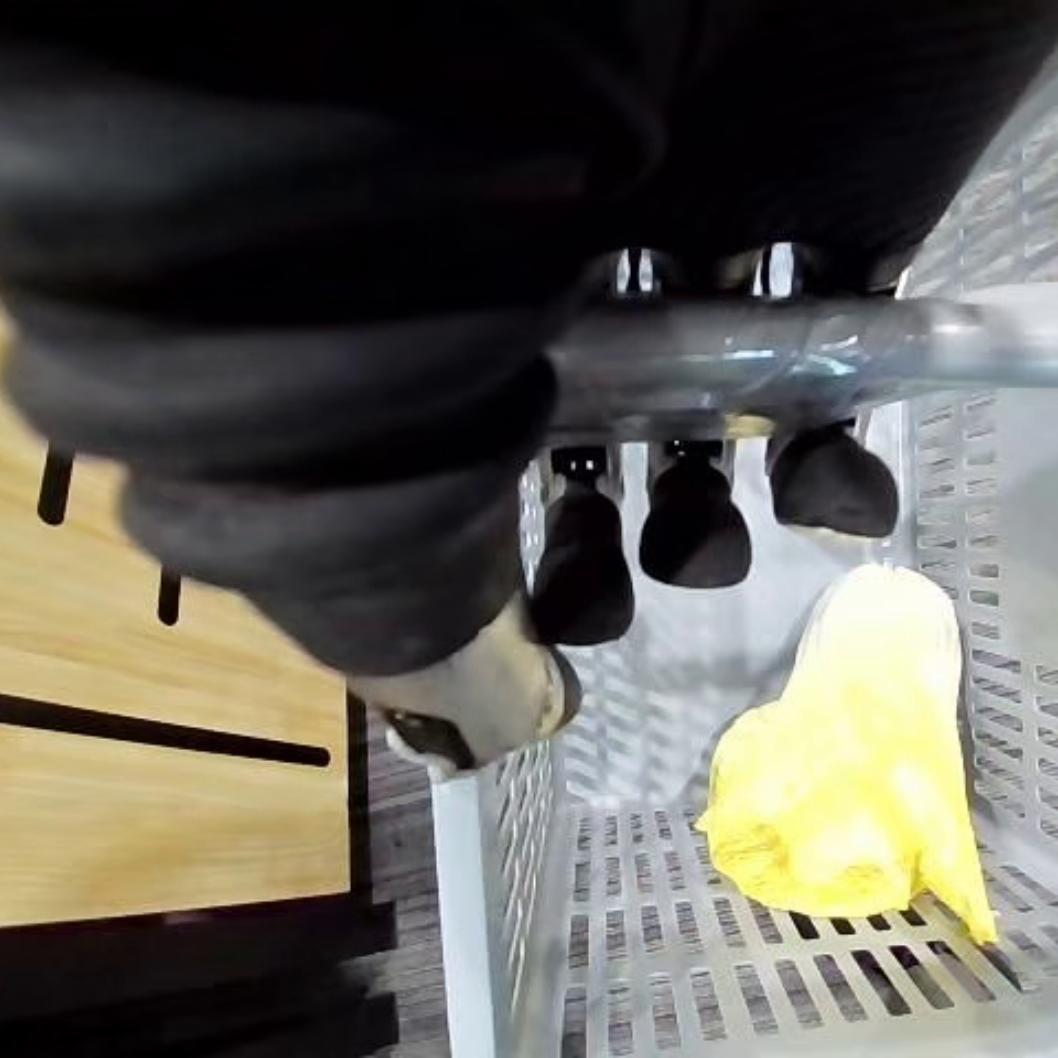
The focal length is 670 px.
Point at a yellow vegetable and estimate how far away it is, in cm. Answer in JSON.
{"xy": [858, 832], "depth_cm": 25.4}
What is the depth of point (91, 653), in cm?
35.7
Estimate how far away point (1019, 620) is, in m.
0.284
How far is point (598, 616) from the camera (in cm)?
11.7
